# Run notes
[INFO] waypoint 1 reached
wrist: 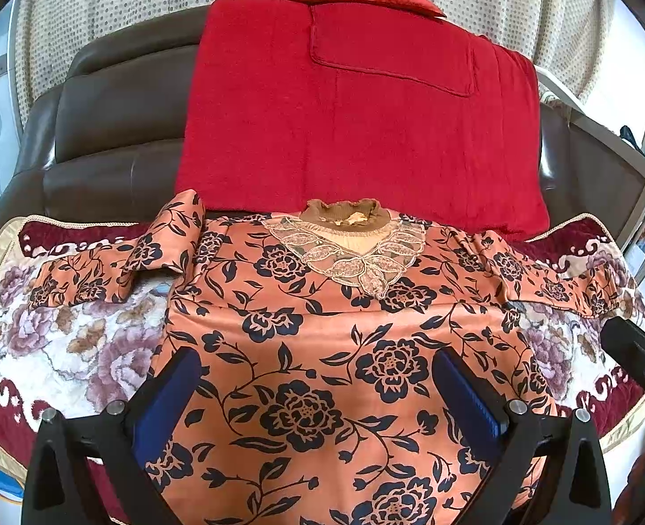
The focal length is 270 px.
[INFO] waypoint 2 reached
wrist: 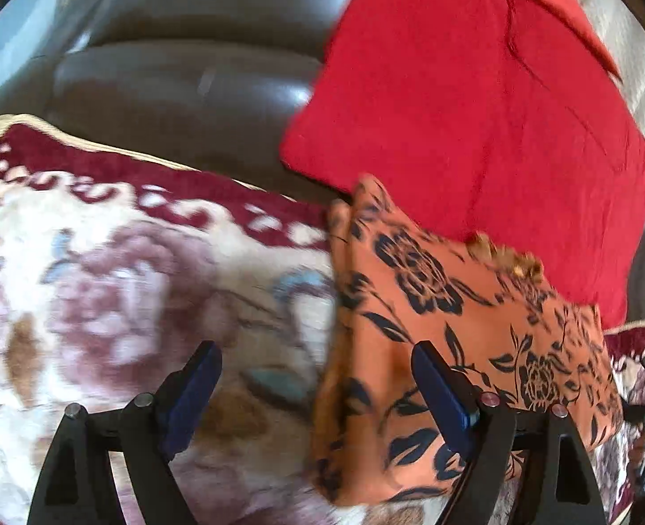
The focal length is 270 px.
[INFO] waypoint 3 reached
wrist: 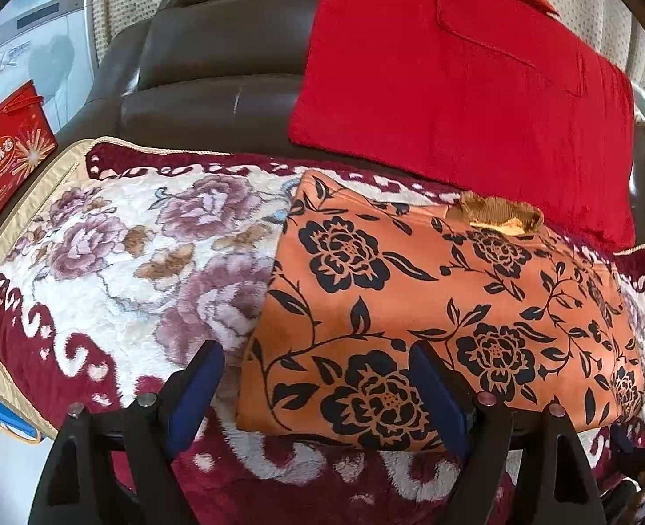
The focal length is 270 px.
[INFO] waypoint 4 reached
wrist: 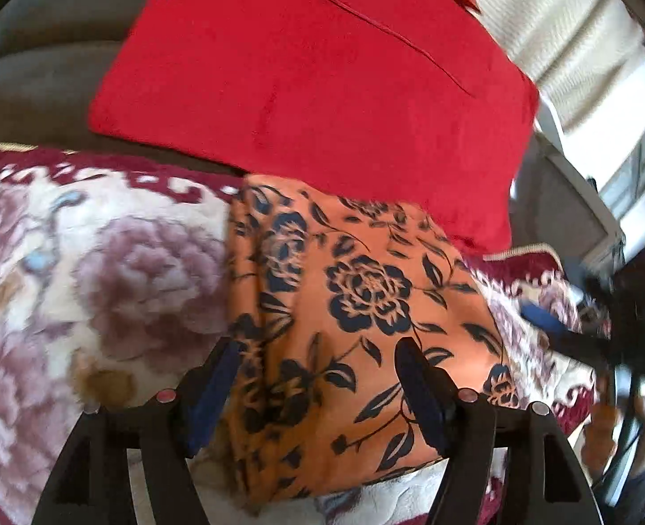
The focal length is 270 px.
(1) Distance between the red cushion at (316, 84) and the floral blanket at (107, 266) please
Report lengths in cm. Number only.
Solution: 33.8
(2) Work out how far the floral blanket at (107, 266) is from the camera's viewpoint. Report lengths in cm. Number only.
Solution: 15.5
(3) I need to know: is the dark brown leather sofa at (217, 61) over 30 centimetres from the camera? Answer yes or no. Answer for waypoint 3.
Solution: Yes.
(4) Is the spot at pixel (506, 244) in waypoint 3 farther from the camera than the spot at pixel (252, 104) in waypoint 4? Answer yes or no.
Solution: No.
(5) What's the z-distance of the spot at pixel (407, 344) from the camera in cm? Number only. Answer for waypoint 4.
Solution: 10.0
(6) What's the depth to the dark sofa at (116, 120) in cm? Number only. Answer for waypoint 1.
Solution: 42.2
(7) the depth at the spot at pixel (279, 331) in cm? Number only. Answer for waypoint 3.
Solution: 16.8
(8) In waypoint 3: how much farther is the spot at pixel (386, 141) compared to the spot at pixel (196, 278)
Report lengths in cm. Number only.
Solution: 18.5
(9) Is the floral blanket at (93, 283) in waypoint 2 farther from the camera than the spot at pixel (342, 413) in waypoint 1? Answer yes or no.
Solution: No.
